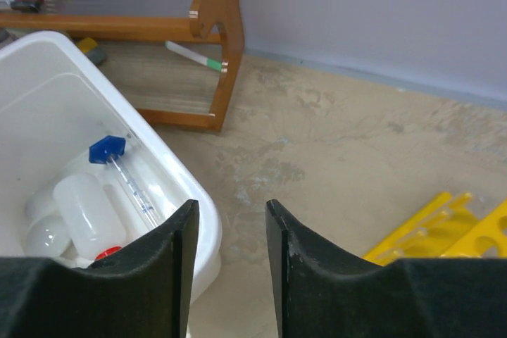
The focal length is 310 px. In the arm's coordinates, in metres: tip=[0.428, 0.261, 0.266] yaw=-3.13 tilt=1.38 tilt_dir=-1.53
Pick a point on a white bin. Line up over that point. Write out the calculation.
White bin: pixel (23, 110)
Spot straight below the gripper: (265, 280)
Error right in the picture: about -0.278 m
Error up in the picture: about 0.183 m
Picture right, in the arm's axes = (cos(yaw), sin(yaw)) = (cos(-3.13), sin(-3.13)) = (-1.000, -0.012)
Picture up, in the arm's axes = (-sin(yaw), cos(yaw)) = (0.012, -1.000)
Move = error right * picture right + error up * picture up = -0.278 * (-1.000, -0.012) + 0.183 * (0.012, -1.000) = (0.280, -0.180) m
New position = tip + move = (0.428, 0.261) + (0.280, -0.180) = (0.708, 0.081) m
Distance to move = sqrt(0.280^2 + (-0.180)^2) = 0.333 m
Lined up before moving (within 0.02 m)? 0.333 >= 0.02, so no
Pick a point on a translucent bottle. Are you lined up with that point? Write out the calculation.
Translucent bottle: pixel (91, 220)
Spot straight below the gripper: (265, 280)
Error right in the picture: about -0.218 m
Error up in the picture: about 0.073 m
Picture right, in the arm's axes = (cos(yaw), sin(yaw)) = (cos(-3.13), sin(-3.13)) = (-1.000, -0.012)
Picture up, in the arm's axes = (-sin(yaw), cos(yaw)) = (0.012, -1.000)
Move = error right * picture right + error up * picture up = -0.218 * (-1.000, -0.012) + 0.073 * (0.012, -1.000) = (0.219, -0.070) m
New position = tip + move = (0.428, 0.261) + (0.219, -0.070) = (0.647, 0.191) m
Distance to move = sqrt(0.219^2 + (-0.070)^2) = 0.230 m
Lined up (within 0.02 m)? 0.230 >= 0.02, so no
